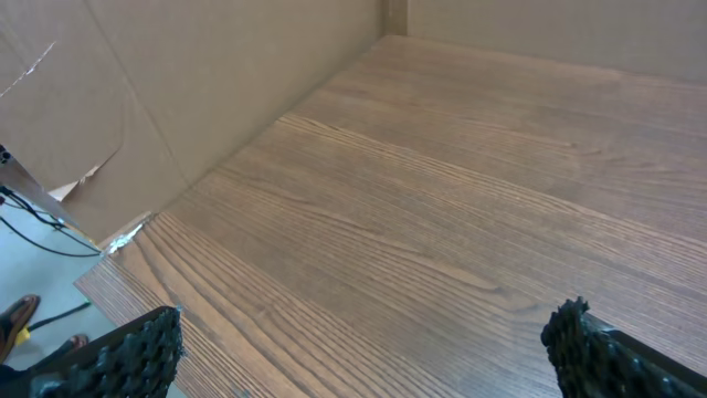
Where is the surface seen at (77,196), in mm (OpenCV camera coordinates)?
(-339, -4, 435)

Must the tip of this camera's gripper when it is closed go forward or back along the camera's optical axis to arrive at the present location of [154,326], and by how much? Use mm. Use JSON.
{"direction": "back", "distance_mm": 18}

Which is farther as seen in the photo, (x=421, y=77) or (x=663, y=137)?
(x=421, y=77)

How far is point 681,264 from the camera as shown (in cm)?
38.3

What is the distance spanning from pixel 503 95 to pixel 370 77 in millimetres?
259

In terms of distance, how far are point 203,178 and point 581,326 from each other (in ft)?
1.908

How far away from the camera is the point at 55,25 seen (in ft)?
1.190

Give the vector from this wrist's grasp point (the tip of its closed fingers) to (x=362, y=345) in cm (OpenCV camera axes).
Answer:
(0.9, 11.5, 27.0)

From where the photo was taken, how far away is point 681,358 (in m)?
0.322

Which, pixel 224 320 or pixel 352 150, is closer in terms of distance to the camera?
pixel 224 320

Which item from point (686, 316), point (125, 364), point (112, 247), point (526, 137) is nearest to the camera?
point (125, 364)

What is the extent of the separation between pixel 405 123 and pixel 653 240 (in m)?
0.373

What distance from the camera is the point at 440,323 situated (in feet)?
1.218

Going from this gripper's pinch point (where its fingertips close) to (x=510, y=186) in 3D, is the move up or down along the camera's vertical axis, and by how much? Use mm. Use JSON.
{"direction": "up", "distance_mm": 52}

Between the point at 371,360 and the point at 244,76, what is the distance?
1.548 ft

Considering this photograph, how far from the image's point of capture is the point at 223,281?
439 millimetres

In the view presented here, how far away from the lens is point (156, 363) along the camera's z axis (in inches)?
3.12

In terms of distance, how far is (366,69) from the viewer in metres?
0.761

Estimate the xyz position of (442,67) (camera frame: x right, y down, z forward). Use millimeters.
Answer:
(179, -267, 728)

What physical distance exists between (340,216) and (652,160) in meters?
0.436

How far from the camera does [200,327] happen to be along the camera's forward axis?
0.399 metres

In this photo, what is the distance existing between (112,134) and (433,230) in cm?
42.0

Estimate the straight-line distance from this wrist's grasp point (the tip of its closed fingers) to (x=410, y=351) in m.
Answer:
0.291

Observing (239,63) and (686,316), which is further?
(239,63)

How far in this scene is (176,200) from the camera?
0.550 meters

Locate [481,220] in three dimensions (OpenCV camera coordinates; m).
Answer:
(0.160, 0.026, 0.455)

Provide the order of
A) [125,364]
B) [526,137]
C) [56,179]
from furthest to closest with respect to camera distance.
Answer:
[526,137] → [56,179] → [125,364]
